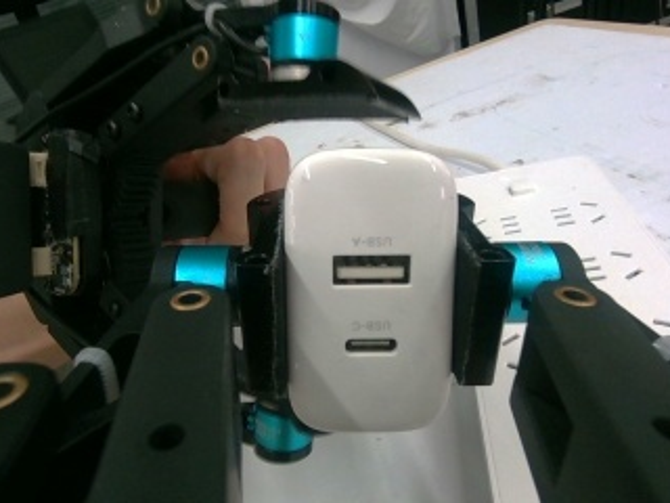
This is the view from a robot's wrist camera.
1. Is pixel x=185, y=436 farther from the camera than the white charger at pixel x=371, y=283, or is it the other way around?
the white charger at pixel x=371, y=283
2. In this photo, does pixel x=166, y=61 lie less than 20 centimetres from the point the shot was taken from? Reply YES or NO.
YES
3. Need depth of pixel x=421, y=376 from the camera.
around 9.4 centimetres
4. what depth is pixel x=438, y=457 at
around 18.1 centimetres
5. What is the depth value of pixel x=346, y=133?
around 48.8 centimetres
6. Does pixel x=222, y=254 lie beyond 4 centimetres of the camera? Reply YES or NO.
YES
